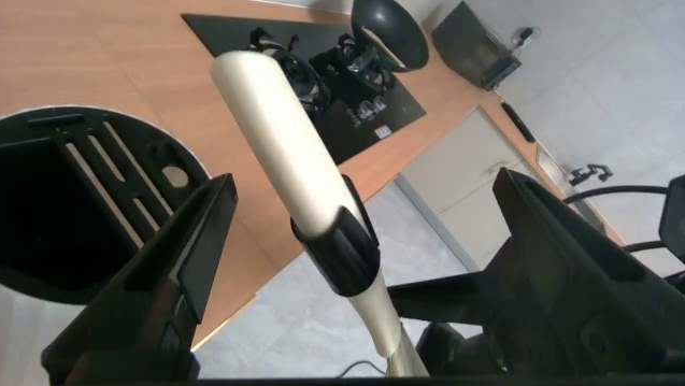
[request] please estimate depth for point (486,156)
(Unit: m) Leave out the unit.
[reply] 1.86
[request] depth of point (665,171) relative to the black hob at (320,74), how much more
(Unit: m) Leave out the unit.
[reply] 0.96
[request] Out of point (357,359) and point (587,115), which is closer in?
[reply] point (357,359)
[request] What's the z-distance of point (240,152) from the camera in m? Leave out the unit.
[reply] 0.58
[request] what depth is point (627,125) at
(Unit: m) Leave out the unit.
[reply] 1.79
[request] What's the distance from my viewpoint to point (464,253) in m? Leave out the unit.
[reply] 2.18
